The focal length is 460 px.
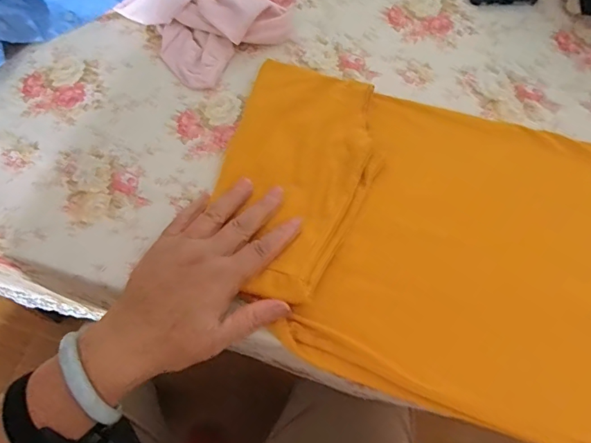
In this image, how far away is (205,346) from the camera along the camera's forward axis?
34.8cm

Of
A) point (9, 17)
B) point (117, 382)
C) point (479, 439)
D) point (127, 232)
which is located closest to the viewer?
point (117, 382)

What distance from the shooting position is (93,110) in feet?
1.524

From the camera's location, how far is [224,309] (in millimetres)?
357

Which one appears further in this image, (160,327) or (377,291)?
(377,291)

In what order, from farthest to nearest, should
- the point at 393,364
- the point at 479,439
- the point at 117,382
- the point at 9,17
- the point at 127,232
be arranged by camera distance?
the point at 479,439 → the point at 9,17 → the point at 127,232 → the point at 393,364 → the point at 117,382

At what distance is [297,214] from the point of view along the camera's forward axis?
40.2 centimetres

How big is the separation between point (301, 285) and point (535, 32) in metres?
0.402

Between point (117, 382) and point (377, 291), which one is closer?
point (117, 382)

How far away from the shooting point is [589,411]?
365mm

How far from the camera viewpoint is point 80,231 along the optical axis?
408 millimetres

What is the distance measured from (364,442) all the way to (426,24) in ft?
1.588

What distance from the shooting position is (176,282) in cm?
34.9

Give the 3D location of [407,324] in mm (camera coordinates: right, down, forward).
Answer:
(87, 80, 383)

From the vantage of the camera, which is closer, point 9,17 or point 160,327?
point 160,327

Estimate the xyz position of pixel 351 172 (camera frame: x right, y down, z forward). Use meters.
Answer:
(0.049, -0.046, 0.423)

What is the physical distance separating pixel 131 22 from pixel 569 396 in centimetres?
55.6

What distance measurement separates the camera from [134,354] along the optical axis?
337 mm

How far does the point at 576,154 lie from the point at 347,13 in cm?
28.4

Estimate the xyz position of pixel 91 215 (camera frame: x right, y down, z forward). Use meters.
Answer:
(-0.191, -0.006, 0.416)

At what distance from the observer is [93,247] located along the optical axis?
40.5 cm

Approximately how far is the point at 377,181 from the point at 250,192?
0.115m

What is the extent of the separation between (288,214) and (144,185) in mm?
144
